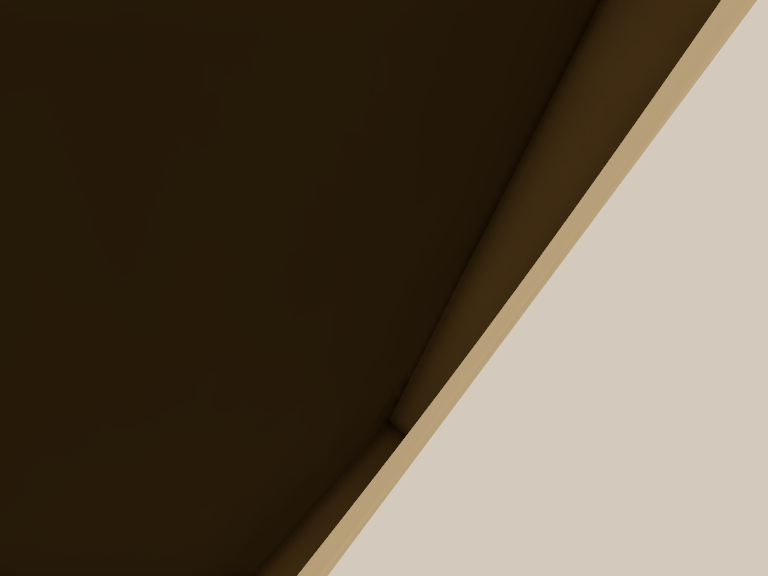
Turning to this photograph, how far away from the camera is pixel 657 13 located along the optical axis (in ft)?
1.041

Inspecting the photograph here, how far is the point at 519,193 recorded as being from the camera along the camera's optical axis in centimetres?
46.5

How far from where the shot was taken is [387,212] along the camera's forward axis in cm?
24.8

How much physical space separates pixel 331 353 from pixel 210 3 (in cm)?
25.7

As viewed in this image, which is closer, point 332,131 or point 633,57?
point 332,131

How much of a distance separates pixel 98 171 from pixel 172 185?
0.021m

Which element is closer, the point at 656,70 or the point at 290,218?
the point at 290,218

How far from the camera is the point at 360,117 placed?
6.68 inches

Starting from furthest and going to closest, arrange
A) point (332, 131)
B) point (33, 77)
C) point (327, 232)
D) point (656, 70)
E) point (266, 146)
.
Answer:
point (656, 70), point (327, 232), point (332, 131), point (266, 146), point (33, 77)

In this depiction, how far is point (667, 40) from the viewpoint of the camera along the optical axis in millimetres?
322

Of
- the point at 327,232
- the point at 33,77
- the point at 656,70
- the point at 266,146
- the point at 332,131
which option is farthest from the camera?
the point at 656,70

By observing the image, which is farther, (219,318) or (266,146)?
(219,318)

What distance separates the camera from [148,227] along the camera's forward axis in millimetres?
120

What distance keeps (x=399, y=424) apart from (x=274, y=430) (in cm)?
65.6

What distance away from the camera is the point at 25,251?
9.7 cm

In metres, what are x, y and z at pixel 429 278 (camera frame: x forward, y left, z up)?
(0.435, -0.050, 0.010)

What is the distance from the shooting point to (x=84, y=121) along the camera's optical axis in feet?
0.296

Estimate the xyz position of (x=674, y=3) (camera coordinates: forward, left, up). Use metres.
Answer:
(0.309, -0.225, 0.221)

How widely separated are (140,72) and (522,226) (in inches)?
17.76

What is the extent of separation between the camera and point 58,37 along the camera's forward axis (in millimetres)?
78

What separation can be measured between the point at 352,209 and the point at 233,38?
110 millimetres

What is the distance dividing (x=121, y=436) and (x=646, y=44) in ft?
1.486

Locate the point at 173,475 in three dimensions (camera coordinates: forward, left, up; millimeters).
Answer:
(229, 121, -108)
